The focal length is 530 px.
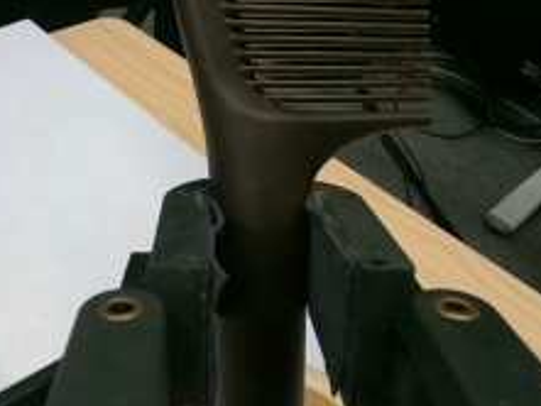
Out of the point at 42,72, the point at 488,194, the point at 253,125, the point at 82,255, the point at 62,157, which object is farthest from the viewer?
the point at 488,194

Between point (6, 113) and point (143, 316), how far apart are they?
0.364m

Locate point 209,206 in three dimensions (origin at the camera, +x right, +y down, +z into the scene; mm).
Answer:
(-11, 1, 97)

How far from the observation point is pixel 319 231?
0.301 feet

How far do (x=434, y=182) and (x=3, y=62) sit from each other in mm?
1198

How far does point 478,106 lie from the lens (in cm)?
170.9

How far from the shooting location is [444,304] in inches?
2.96

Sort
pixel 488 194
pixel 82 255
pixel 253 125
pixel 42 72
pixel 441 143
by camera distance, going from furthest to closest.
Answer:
pixel 441 143
pixel 488 194
pixel 42 72
pixel 82 255
pixel 253 125

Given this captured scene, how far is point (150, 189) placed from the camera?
343mm

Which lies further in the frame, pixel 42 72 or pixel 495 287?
pixel 42 72

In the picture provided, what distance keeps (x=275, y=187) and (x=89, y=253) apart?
0.766ft

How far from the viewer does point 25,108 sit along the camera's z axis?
0.383 m

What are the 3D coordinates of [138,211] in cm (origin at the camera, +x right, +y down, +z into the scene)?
(-8.4, 0.5, 32.9)

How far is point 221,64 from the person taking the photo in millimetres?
91

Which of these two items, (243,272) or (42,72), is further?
(42,72)

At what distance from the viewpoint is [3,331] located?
0.258 meters

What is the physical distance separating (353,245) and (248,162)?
0.024m

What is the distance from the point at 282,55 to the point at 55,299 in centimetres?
23.0

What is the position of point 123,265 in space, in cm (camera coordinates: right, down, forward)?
(-8.4, 3.6, 29.9)

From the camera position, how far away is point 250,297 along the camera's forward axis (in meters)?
0.098

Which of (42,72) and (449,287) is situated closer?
(449,287)

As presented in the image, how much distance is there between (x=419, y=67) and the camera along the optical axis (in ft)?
0.323
